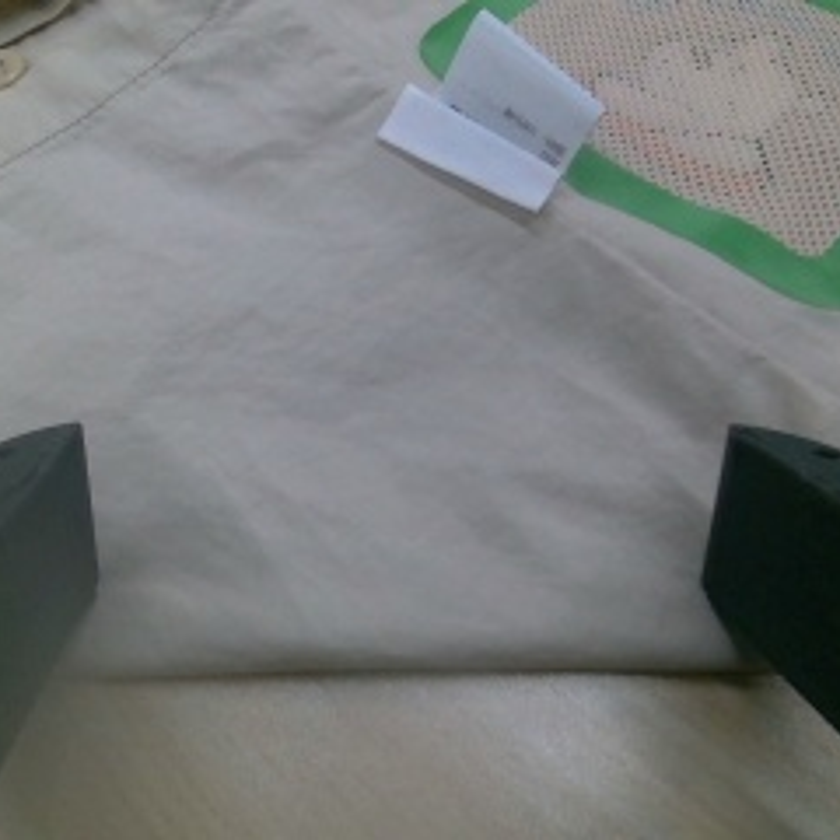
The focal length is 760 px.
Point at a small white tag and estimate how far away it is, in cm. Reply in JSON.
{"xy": [516, 96], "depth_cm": 12.0}
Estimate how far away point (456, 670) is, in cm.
9.2
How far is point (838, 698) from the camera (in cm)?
7.1
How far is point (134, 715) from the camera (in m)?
0.090
